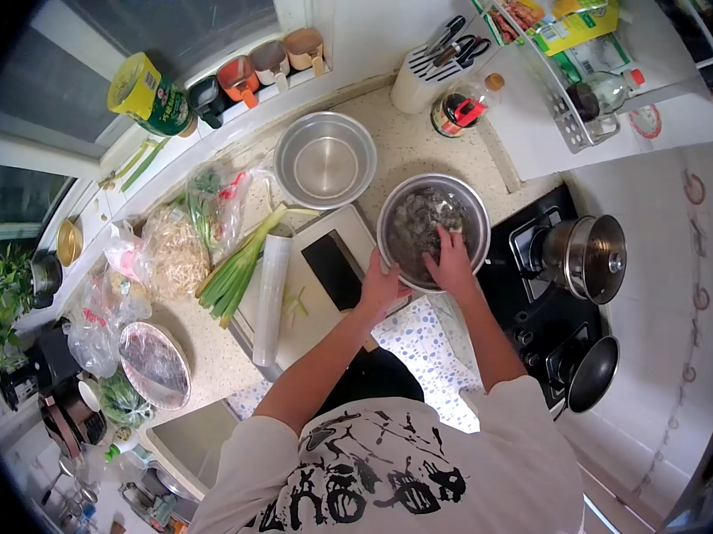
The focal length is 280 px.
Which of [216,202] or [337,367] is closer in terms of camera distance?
[337,367]

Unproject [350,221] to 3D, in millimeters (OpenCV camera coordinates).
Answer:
(-15, -103, 625)

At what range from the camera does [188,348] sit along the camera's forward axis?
64.0 cm

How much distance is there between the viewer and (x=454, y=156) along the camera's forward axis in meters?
0.64

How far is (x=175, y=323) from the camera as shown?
0.63m

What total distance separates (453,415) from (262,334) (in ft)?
5.07

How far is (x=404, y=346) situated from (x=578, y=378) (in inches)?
38.29

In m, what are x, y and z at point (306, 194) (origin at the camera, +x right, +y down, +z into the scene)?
(-0.115, -0.164, 0.610)

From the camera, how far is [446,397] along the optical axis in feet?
5.09

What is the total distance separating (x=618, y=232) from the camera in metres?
0.50

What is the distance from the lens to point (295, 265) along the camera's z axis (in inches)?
24.42

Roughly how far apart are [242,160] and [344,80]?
30.7 cm

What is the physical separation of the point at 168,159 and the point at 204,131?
102 mm

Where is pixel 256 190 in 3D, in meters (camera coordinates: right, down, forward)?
(-0.242, -0.182, 0.613)

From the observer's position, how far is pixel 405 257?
0.60 metres

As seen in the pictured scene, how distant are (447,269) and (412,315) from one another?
1016 millimetres

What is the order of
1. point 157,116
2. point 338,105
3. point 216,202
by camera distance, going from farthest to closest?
1. point 338,105
2. point 216,202
3. point 157,116

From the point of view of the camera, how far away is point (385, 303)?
1.642 ft

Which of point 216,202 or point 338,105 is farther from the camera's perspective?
point 338,105

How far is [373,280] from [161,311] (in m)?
0.60

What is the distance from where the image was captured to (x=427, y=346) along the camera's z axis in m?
1.51

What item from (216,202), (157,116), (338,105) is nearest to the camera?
(157,116)

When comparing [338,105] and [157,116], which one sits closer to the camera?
[157,116]
